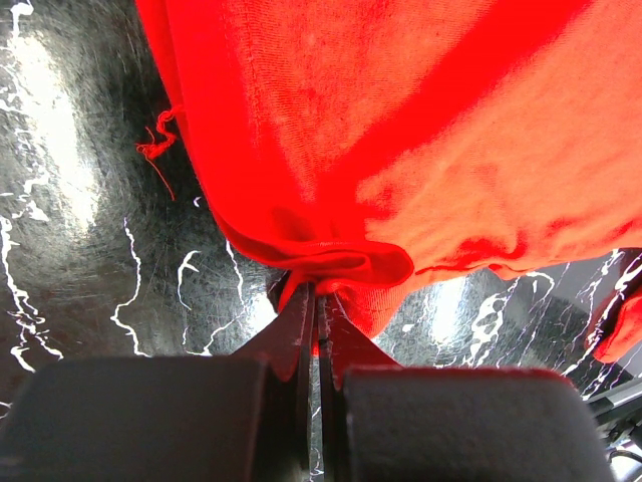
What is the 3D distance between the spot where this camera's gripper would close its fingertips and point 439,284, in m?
0.083

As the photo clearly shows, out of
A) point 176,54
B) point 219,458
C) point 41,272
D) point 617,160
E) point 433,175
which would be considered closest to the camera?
point 219,458

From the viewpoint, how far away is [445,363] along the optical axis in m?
0.252

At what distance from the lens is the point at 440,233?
17.4 cm

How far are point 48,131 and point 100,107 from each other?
0.59 inches

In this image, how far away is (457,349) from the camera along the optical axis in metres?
0.247

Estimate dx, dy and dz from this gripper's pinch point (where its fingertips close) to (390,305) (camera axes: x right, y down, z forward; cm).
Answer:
(3.1, 0.6, 1.6)

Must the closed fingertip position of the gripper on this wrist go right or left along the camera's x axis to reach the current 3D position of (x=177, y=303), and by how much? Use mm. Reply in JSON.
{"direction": "left", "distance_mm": 54}

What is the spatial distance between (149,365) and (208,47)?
90 mm

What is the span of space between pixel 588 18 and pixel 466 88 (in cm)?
5.2

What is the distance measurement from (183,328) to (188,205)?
5.5 cm

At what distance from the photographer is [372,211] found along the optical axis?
0.146 m

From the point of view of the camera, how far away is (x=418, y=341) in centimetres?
22.5

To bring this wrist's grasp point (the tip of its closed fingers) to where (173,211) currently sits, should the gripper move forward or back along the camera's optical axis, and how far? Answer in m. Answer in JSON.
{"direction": "back", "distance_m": 0.020}

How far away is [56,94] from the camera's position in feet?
0.329

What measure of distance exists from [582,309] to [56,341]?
1.050 feet

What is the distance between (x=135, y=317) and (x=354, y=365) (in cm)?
10.3

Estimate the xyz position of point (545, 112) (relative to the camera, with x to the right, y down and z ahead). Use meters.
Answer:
(0.090, -0.053, 0.157)

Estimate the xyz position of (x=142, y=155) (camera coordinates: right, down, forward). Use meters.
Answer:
(-0.054, -0.027, 0.116)

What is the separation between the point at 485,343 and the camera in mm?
256

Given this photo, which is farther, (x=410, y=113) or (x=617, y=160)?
(x=617, y=160)

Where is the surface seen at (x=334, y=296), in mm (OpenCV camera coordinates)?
(4, 17, 130)

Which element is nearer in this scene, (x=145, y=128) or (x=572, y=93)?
(x=145, y=128)

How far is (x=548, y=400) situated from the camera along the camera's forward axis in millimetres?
33

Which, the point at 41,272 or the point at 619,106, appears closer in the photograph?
the point at 41,272

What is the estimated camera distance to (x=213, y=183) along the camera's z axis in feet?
0.384

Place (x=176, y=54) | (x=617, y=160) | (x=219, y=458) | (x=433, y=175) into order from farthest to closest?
(x=617, y=160)
(x=433, y=175)
(x=176, y=54)
(x=219, y=458)
